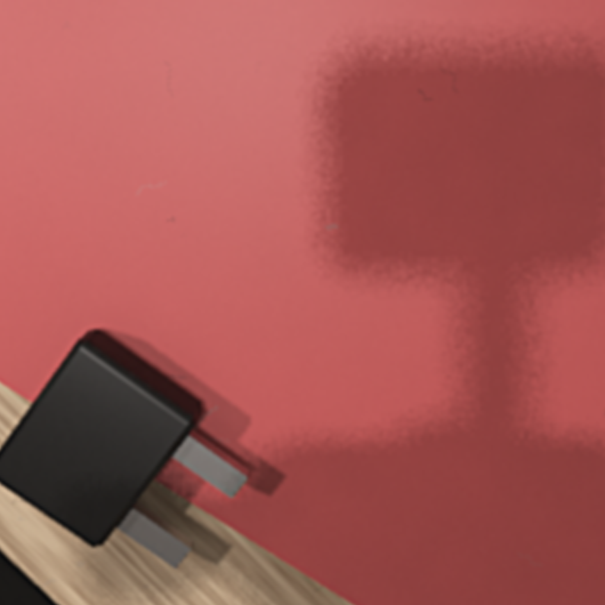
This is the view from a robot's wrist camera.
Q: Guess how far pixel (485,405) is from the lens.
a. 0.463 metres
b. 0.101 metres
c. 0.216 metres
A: c
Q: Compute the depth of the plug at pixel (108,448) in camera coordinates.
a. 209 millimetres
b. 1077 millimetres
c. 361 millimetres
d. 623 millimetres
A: a
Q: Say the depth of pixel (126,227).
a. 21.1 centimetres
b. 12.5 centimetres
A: a
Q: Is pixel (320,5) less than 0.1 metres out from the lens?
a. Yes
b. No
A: b
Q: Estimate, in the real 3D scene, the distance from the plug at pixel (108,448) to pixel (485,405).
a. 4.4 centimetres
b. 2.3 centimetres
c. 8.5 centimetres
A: c
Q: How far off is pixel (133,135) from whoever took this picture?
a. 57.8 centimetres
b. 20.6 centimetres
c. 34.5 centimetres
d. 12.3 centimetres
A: b
